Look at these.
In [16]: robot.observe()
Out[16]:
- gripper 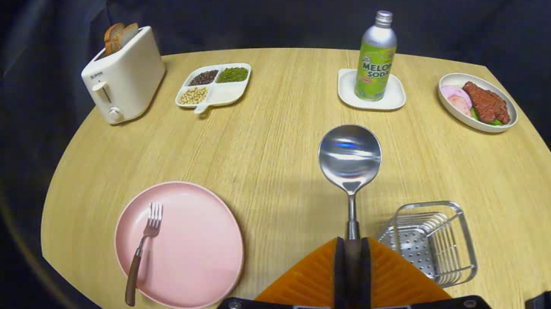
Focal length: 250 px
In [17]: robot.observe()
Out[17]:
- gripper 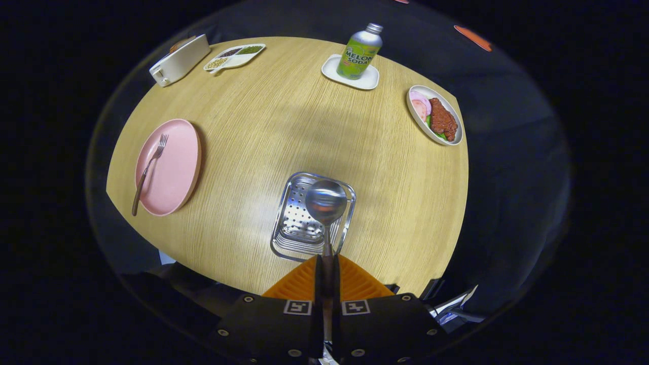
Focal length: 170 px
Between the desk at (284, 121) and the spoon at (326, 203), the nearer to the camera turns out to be the spoon.
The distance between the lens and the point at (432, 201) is 30.0 centimetres.
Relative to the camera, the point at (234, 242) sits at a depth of 23.7 centimetres.
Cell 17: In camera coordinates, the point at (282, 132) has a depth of 26.1 centimetres.
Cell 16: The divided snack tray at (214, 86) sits 50.2 centimetres from the camera.
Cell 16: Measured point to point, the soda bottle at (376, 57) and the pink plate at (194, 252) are 42.6 centimetres apart.
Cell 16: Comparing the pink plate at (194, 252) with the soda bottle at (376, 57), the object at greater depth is the soda bottle.
